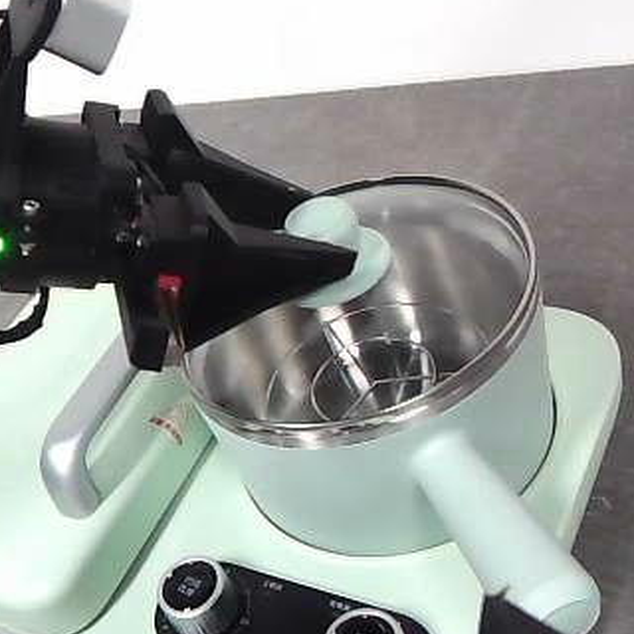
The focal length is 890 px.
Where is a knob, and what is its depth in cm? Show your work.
Pixel: (199, 591)
Endpoints: (167, 618), (233, 578)
Size in pixels = sqrt((233 - 167)^2 + (618 - 578)^2) = 77 px
Physical size: about 3.4 cm
Distance from the camera = focal length * physical size / size in pixels = 890 * 3.4 / 77 = 39.3 cm
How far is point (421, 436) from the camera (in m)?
0.340
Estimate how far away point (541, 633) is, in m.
0.109
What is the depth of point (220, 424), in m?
0.379
